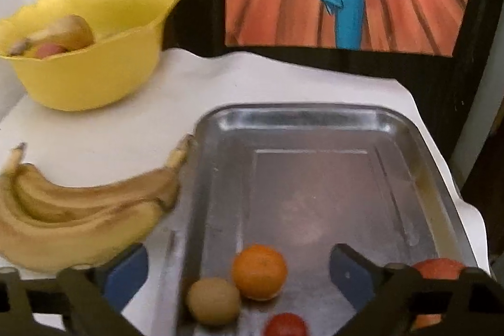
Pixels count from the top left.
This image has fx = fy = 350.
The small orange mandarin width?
0.032 m
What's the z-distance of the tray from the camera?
0.280 m
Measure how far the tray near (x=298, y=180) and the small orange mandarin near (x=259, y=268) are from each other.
0.107 m
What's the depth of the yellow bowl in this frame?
0.401 m
